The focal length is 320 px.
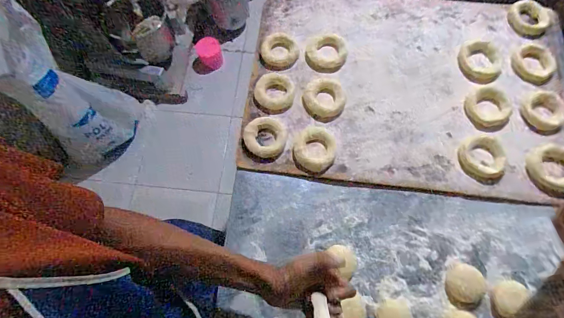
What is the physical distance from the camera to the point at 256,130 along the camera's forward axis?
58.6cm

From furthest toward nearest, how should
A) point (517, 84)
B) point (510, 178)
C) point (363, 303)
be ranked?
point (517, 84) > point (510, 178) > point (363, 303)

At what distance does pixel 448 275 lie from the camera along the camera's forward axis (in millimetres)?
506

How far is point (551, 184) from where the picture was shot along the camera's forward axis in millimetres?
542

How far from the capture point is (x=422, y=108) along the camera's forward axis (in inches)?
23.73

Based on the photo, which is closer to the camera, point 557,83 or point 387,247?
point 387,247

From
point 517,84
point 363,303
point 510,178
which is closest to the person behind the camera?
point 363,303

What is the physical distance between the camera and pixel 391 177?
22.22 inches

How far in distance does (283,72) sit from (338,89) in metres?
0.11

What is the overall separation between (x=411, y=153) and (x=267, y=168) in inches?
10.18

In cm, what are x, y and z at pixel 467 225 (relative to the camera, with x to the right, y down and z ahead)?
(30.7, 11.0, 53.2)

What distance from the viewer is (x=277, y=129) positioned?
0.59 meters

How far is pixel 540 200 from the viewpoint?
53.6cm

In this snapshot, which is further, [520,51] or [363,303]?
[520,51]

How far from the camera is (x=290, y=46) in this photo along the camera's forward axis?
2.140ft

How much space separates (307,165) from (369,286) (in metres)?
0.22

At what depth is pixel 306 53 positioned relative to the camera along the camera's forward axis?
2.118 ft

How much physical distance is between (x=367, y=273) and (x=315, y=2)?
1.803 ft

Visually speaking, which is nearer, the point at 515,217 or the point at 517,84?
the point at 515,217

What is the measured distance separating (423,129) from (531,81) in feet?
0.76

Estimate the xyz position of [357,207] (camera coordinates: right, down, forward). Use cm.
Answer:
(13.0, 8.2, 55.3)

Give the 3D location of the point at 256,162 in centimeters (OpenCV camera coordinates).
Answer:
(-4.6, 0.7, 57.5)

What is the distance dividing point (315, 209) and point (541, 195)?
377mm
